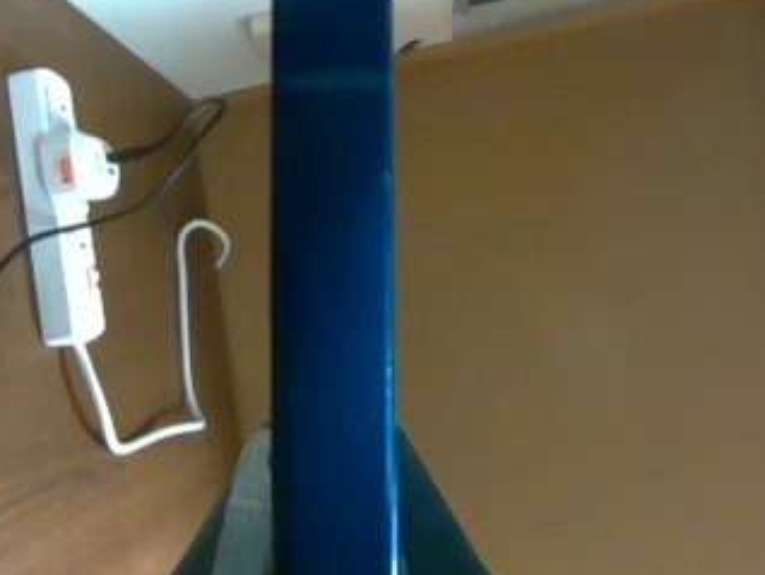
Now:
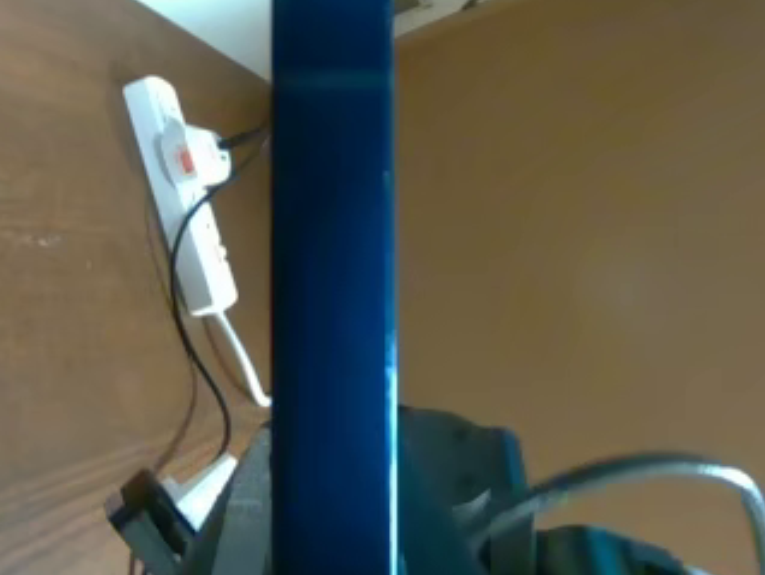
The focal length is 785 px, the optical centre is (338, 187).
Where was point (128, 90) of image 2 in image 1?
[13, 79]
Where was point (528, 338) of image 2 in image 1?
[419, 403]
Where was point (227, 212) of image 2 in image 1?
[109, 234]
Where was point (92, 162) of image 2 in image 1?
out of view
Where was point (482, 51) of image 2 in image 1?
[413, 98]
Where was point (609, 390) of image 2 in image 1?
[495, 470]
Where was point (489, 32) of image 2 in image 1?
[423, 80]
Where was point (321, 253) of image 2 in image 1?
on the gripper
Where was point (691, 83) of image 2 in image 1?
[617, 163]
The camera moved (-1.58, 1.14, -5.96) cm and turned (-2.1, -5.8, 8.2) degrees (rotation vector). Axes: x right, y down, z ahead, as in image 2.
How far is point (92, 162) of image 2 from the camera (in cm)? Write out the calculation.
Match in image 1: out of view, so can't triangulate
Estimated depth ~ 57.3 cm
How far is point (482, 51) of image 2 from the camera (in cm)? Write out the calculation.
Match in image 1: (413, 98)
Lens distortion: small
Corrected for the turn = (413, 98) rotated by (2.1, 5.8, -8.2) degrees = (479, 52)
Shift in x = 479 - 482 = -3 px, too small to triangulate
Estimated depth ~ 105.7 cm
